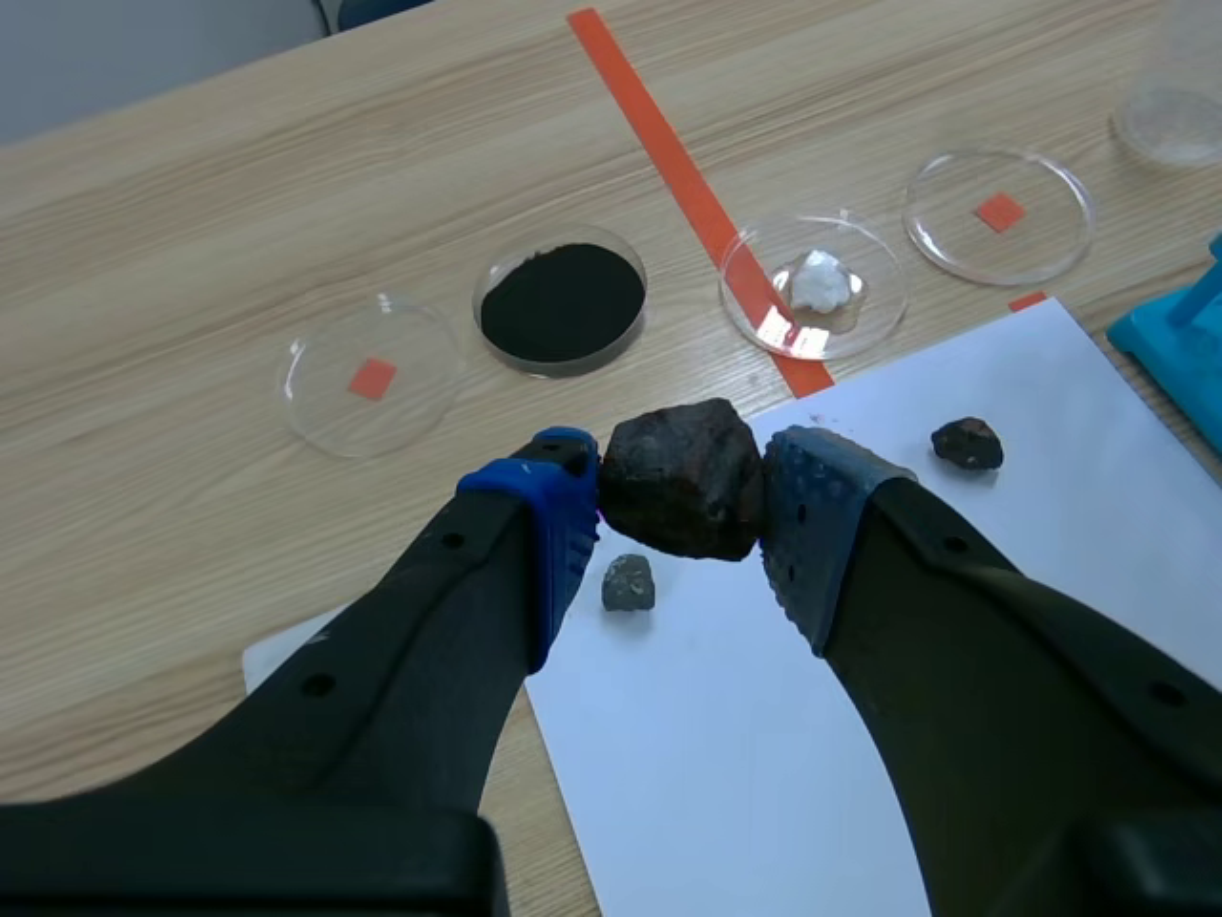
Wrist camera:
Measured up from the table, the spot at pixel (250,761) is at 0.232 meters.
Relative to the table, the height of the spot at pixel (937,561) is 0.204 meters.
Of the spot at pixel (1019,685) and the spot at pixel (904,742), the spot at pixel (1019,685) is higher.
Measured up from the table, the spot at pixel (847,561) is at 0.185 meters.
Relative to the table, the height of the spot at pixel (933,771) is 0.190 meters.
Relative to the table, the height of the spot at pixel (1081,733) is 0.220 meters.
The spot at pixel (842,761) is 0.000 meters above the table.
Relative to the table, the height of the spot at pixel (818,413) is 0.000 meters.
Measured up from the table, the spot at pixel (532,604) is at 0.181 meters.
